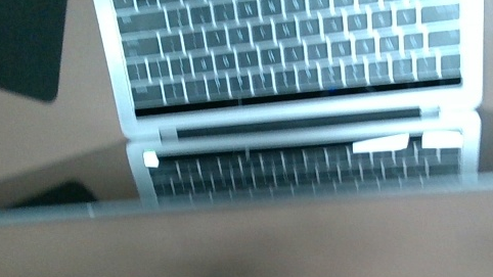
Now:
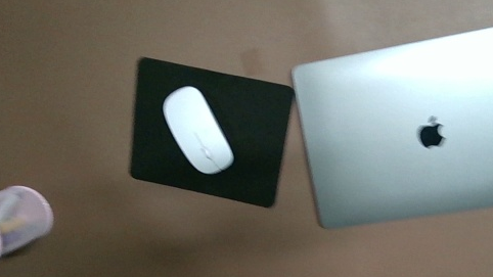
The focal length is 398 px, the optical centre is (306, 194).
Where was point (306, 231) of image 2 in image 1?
[104, 144]
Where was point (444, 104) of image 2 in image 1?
out of view
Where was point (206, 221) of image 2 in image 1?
out of view
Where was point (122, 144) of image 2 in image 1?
out of view
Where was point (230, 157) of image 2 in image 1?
out of view
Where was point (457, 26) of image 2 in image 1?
out of view
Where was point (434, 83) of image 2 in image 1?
out of view
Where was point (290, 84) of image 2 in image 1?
out of view
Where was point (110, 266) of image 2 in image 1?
out of view
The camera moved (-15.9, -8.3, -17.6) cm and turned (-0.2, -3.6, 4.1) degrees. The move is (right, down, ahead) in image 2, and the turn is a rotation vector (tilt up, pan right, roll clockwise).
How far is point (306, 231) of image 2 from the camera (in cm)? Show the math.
Match in image 1: (104, 144)
Lens distortion: small
Corrected for the turn = (104, 144) rotated by (0.2, 3.6, -4.1) degrees = (131, 157)
Shift in x = 131 - 306 = -175 px
Pixels from centre = 131 - 306 = -175 px
Depth = (focal length × move right - pixels from centre × move ahead) / shift = (398 × (-15.9) - (-175) × (-17.6)) / (-175) = (-6328.2 - 3080) / (-175) = -9408.2 / (-175) = 53.8 cm
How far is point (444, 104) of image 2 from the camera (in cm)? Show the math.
Match in image 1: out of view, so can't triangulate
Depth ≈ 46.7 cm
